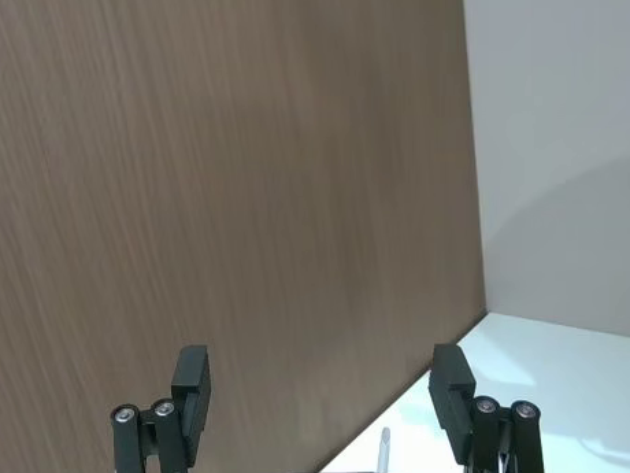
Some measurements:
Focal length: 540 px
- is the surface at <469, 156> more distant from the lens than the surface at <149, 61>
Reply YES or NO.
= YES
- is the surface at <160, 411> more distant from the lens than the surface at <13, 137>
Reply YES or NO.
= NO
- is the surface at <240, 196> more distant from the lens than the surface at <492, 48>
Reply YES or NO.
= NO
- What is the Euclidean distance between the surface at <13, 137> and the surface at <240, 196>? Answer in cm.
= 17.4
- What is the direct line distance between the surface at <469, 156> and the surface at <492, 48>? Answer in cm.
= 13.4
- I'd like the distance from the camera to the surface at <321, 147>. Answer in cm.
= 49.9
